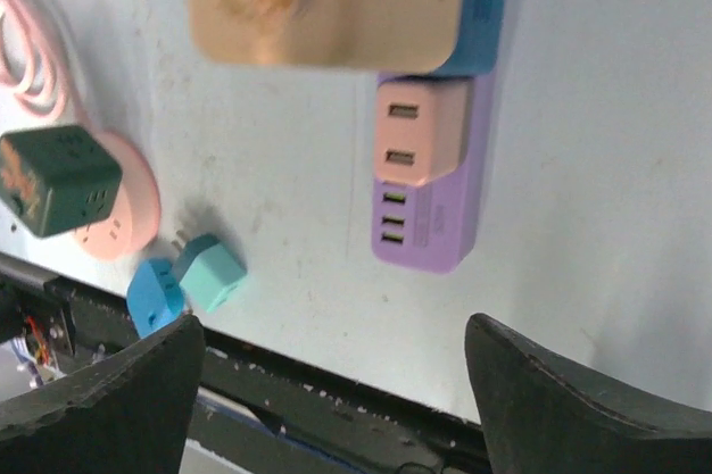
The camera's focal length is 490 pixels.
If the long purple plastic power strip were pushed to the beige cube adapter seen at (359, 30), would it move closer to the viewer or farther from the viewer? Answer: closer
If the robot picked up the long purple plastic power strip and carried it over to the beige cube adapter, would it move up or down in the image? Answer: up
In the frame, is the long purple plastic power strip right or left of the jaws? Answer: right
